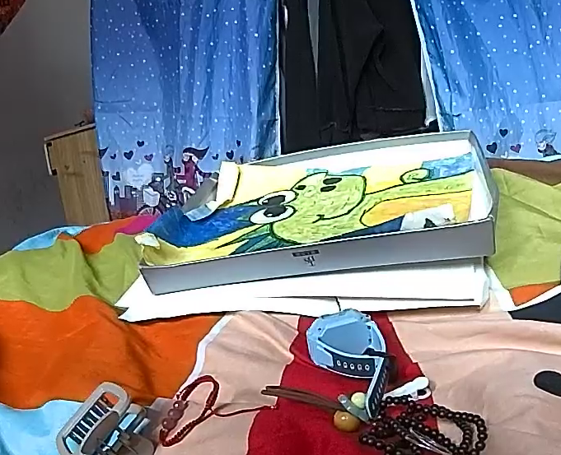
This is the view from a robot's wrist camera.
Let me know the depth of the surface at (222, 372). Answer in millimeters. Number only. 397
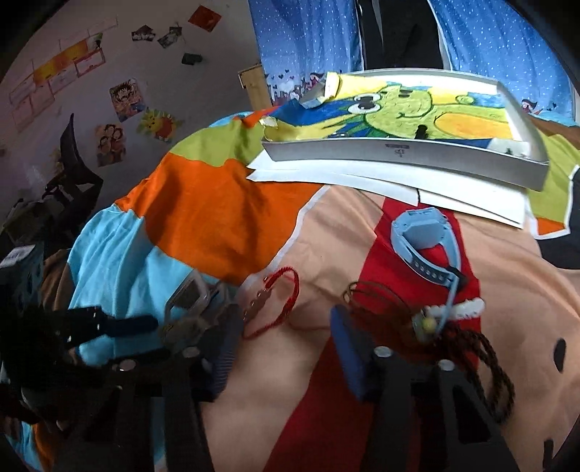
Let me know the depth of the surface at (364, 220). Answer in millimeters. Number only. 207
